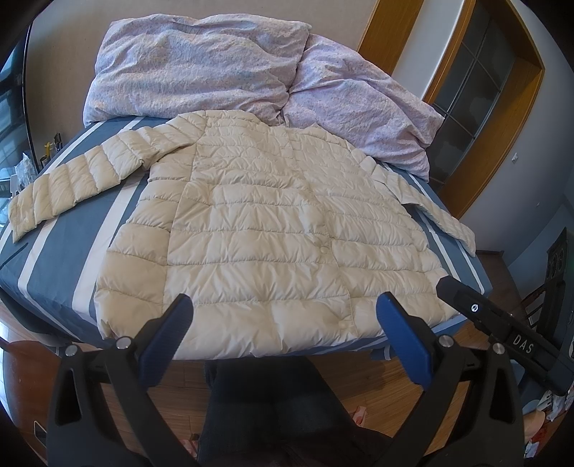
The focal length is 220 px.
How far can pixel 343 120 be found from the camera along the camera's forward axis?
57.5 cm

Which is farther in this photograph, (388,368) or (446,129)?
(446,129)

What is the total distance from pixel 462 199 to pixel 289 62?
165.6cm

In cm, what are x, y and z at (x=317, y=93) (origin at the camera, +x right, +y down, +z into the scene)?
(9.2, -41.2, 54.7)

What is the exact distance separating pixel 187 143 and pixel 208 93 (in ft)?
0.780

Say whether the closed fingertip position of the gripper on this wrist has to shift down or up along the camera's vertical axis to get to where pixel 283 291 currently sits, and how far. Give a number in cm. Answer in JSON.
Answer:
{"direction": "down", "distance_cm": 2.4}

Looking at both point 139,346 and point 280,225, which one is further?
point 280,225

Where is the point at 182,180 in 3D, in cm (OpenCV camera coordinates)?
(-15.4, -8.0, 29.6)

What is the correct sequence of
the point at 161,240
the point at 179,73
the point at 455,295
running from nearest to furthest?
the point at 455,295 → the point at 161,240 → the point at 179,73

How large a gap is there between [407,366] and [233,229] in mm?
232

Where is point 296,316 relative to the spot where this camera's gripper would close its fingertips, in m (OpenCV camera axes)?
(0.010, 0.045, 0.073)

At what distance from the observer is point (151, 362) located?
2.41 inches

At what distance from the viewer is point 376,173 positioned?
540 millimetres

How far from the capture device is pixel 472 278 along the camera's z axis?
41.6 centimetres

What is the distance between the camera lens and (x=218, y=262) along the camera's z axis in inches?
9.03

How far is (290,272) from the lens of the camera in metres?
0.241

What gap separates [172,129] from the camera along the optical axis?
0.390 m

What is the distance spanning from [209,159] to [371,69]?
56.1cm

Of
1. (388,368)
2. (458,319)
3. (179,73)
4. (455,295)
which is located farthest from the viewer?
(388,368)

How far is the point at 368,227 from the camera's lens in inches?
13.40

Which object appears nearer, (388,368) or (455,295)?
(455,295)

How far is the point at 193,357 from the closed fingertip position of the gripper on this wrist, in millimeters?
116

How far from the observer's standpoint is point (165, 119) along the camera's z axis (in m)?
0.480

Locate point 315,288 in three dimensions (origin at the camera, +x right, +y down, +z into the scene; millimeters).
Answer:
(32, 59, 236)

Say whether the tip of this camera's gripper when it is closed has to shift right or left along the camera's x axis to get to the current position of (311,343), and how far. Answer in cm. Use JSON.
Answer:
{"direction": "right", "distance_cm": 2.5}

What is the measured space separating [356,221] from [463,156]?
1760mm

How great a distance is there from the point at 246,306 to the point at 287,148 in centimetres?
37.8
